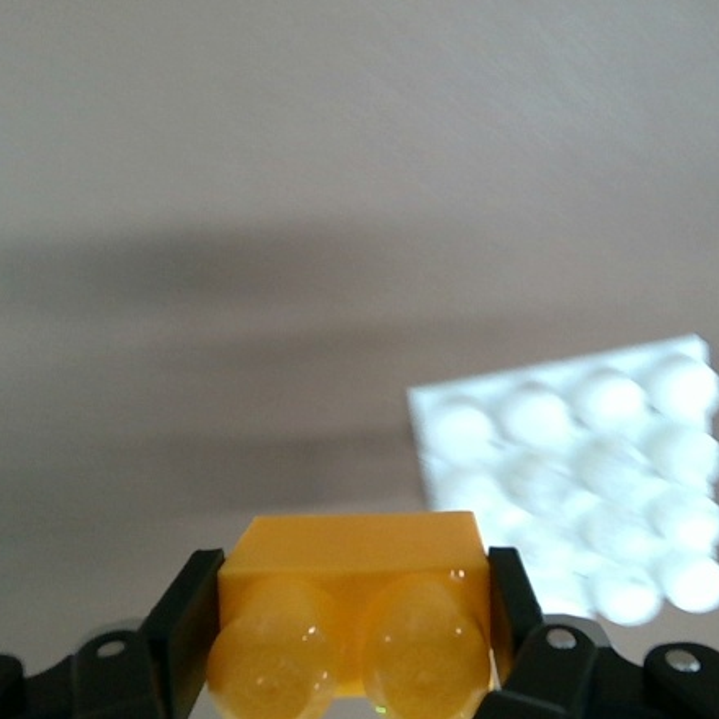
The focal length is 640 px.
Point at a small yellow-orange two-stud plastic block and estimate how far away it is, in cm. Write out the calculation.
Pixel: (368, 605)
Edge pixels: (219, 616), (489, 616)
Apparent span = 489 - 219 = 270 px
Physical span: about 5.9 cm
Distance = focal length * physical span / apparent span = 640 * 5.9 / 270 = 14.0 cm
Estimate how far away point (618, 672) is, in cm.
10.9
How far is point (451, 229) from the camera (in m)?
0.257
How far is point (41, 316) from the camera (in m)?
0.254
